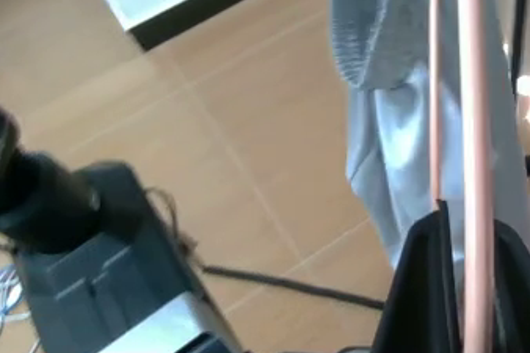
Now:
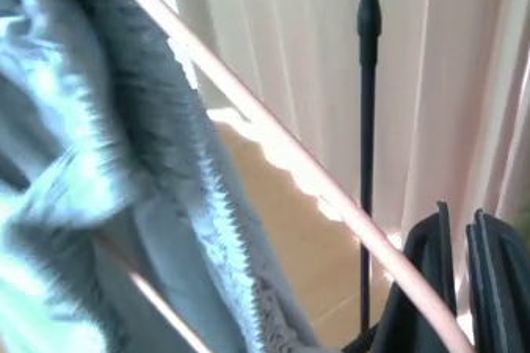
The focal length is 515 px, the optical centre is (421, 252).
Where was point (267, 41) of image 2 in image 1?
out of view
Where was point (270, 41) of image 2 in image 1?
out of view
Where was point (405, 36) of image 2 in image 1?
out of view
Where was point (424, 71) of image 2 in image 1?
out of view
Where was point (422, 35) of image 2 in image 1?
out of view
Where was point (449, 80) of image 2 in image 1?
out of view
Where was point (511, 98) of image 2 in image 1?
out of view
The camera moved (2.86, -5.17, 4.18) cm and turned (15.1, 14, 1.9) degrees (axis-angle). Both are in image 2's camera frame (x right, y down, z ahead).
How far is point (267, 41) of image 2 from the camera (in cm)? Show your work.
Match in image 1: out of view, so can't triangulate
Depth by eye ≈ 109.4 cm
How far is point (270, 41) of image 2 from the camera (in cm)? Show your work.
Match in image 1: out of view, so can't triangulate
Depth by eye ≈ 108.6 cm
